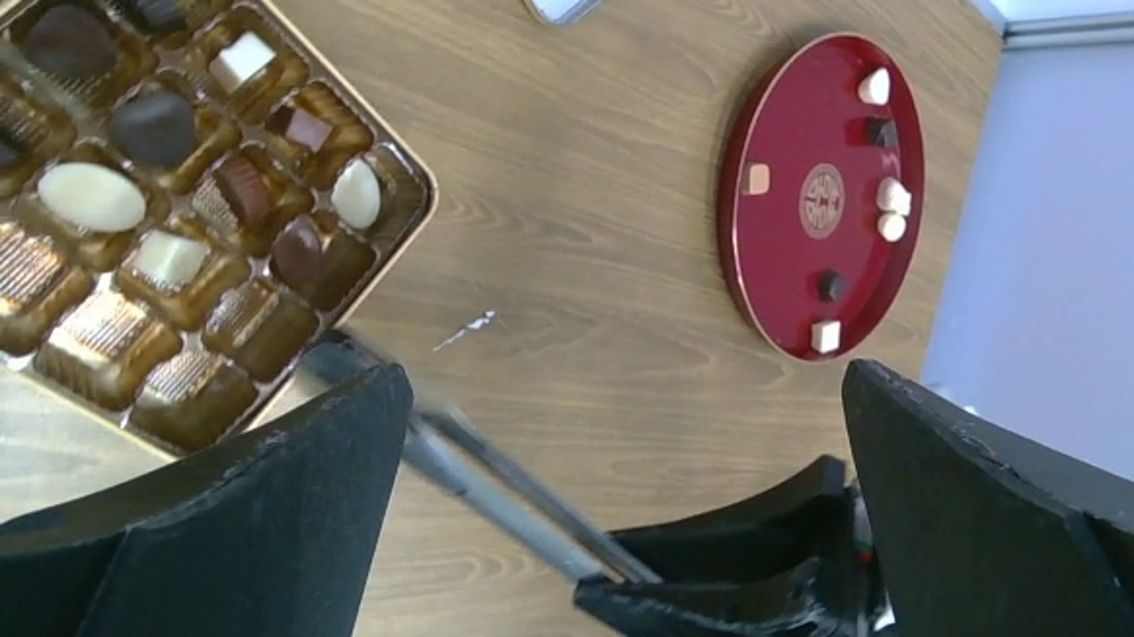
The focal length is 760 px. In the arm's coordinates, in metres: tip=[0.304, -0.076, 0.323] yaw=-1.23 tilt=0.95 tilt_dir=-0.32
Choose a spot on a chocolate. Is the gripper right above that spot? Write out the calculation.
Chocolate: pixel (152, 125)
Going straight down, the gripper lands at: (235, 234)
Error right in the picture ≈ -0.029 m
Error up in the picture ≈ 0.052 m
Picture right, in the arm's axes = (cos(yaw), sin(yaw)) = (cos(-1.23), sin(-1.23)) = (0.334, -0.942)
Picture up, in the arm's axes = (-sin(yaw), cos(yaw)) = (0.942, 0.334)
Move = error right · picture right + error up · picture up = -0.029 · (0.334, -0.942) + 0.052 · (0.942, 0.334) = (0.039, 0.045) m
Goal = tip + move = (0.304, -0.076) + (0.039, 0.045) = (0.343, -0.031) m
Length of the move = √(0.039² + 0.045²) = 0.060 m
Lined up (within 0.02 m)? 0.060 ≥ 0.02, so no
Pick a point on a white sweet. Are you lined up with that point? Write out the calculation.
White sweet: pixel (92, 195)
Going straight down, the gripper lands at: (235, 234)
Error right in the picture ≈ -0.056 m
Error up in the picture ≈ 0.022 m
Picture right, in the arm's axes = (cos(yaw), sin(yaw)) = (cos(-1.23), sin(-1.23)) = (0.334, -0.942)
Picture up, in the arm's axes = (-sin(yaw), cos(yaw)) = (0.942, 0.334)
Move = error right · picture right + error up · picture up = -0.056 · (0.334, -0.942) + 0.022 · (0.942, 0.334) = (0.002, 0.060) m
Goal = tip + move = (0.304, -0.076) + (0.002, 0.060) = (0.306, -0.016) m
Length of the move = √(0.002² + 0.060²) = 0.060 m
Lined up (within 0.02 m)? 0.060 ≥ 0.02, so no
